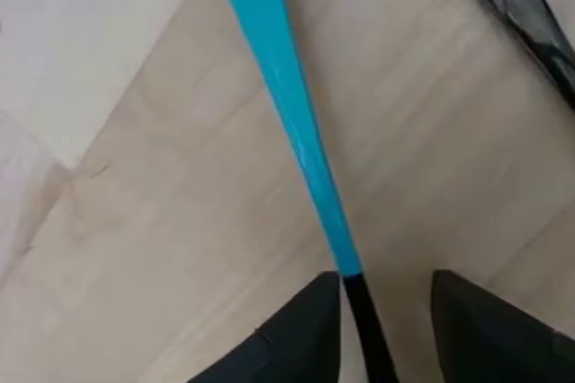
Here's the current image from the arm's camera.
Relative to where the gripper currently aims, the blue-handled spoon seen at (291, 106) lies 20 mm left and 43 mm up.
